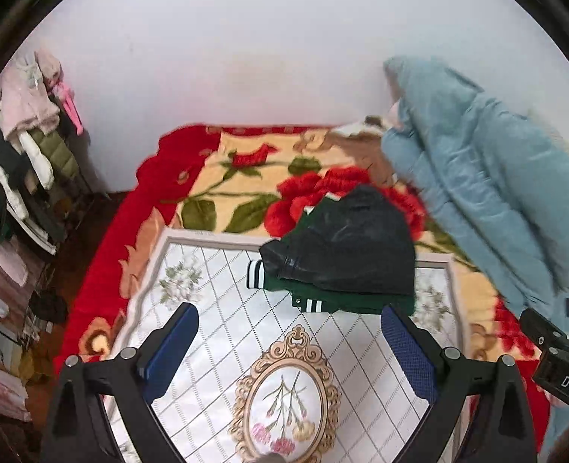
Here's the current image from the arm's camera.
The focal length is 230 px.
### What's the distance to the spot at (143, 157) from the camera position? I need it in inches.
48.7 in

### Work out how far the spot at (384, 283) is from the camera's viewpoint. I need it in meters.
0.456 m

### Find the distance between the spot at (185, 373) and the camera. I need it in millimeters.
401 mm

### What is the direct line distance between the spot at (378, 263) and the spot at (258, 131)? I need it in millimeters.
848 mm

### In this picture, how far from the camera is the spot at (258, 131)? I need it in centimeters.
102.6 cm

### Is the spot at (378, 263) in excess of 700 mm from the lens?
no

